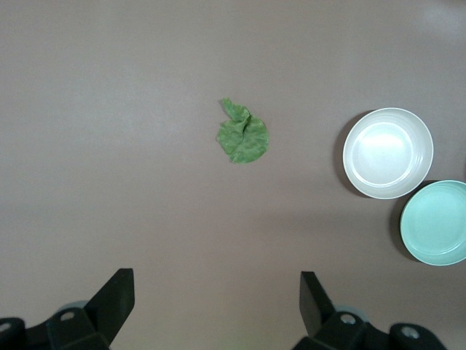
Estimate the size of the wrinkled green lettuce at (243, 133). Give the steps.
Actual size: about 11.8 cm
Opposite edges: (239, 163), (247, 108)
Size in pixels = sqrt((247 - 239)^2 + (163 - 108)^2) = 56 px
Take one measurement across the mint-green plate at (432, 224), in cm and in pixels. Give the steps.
Actual size: about 19.2 cm
Opposite edges: (433, 183), (433, 265)
Size in pixels = 265 - 183 = 82 px
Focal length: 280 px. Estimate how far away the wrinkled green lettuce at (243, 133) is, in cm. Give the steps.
Depth = focal length * actual size / size in pixels = 280 * 11.8 / 56 = 59.0 cm
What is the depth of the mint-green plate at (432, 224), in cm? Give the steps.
Depth = focal length * actual size / size in pixels = 280 * 19.2 / 82 = 65.6 cm
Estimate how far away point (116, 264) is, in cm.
65.7
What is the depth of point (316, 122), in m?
0.622
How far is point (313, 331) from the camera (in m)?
0.117
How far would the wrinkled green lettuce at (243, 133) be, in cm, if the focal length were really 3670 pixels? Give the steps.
Depth = focal length * actual size / size in pixels = 3670 * 11.8 / 56 = 773.3 cm
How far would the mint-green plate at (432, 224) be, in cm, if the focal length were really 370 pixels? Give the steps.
Depth = focal length * actual size / size in pixels = 370 * 19.2 / 82 = 86.6 cm
